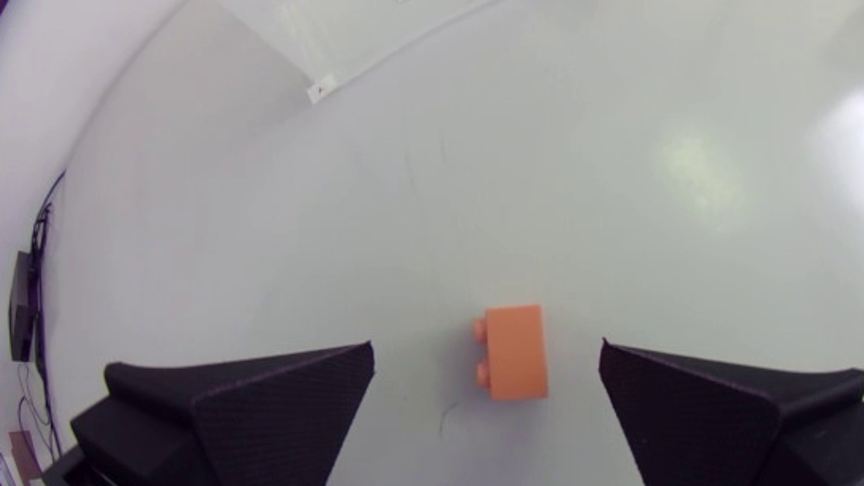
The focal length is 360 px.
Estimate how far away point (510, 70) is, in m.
0.17
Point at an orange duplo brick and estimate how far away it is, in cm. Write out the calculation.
Pixel: (513, 353)
Opposite edges: (508, 305), (512, 400)
Apparent span = sqrt((512 - 508)**2 + (400 - 305)**2) = 95 px
Real span ~ 3.2 cm
Depth = focal length * real span / apparent span = 360 * 3.2 / 95 = 12.1 cm
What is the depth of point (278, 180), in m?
0.17
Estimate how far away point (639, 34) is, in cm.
16.6
